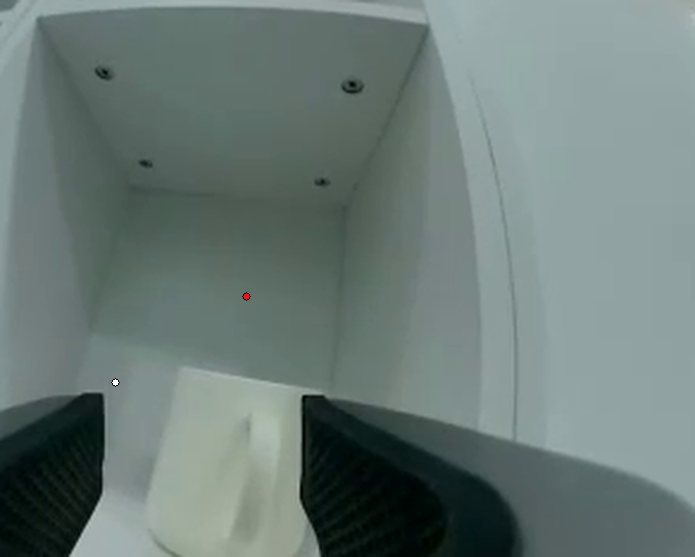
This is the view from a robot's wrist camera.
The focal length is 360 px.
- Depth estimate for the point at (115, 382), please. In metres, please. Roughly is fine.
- Approximately 0.30 m.
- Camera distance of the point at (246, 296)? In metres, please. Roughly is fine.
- Approximately 0.36 m.
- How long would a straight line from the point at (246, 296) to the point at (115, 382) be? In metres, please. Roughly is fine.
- Approximately 0.16 m.
